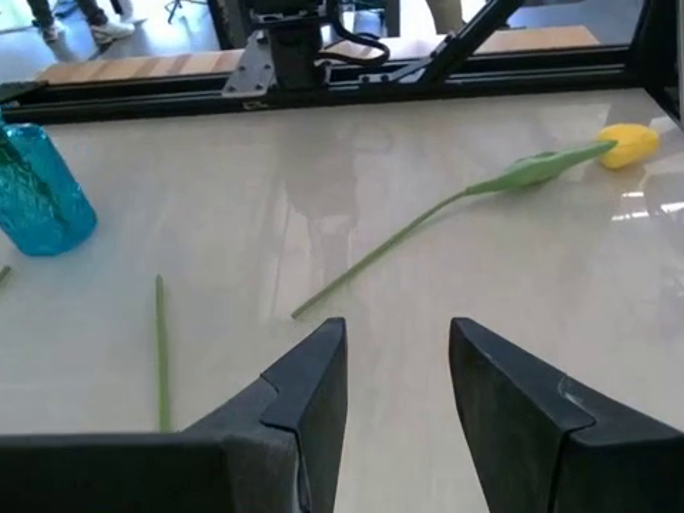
Question: From where the camera stands, is the spot at 26,240 or the spot at 532,134 closer? Answer in a sentence.
Answer: Pretty sure it's the spot at 26,240.

Question: is the spot at 403,384 nearer to camera compared to the spot at 478,144
Answer: Yes.

Question: How far into the scene is the spot at 359,445, counting from the camera (centimetres)? Tell me briefly.
Answer: Around 23.6cm.

Question: Distance of the spot at 167,365 relative to the spot at 549,282 (centimetres)? Tell me briefly.
Answer: Estimated: 24.8cm.

Question: Estimate the distance between the camera and the spot at 167,365. (in centimetres) Tell me briefly.
Answer: 28.4cm from the camera.

Question: What's the depth of the spot at 549,282 in this frame (centimetres)? Answer in a sentence.
Answer: I'd say 29.8cm.

Question: In the actual world, the spot at 403,384 is how far from the spot at 532,134 (centimetres)? Answer in a sentence.
Answer: It's about 28.6cm.

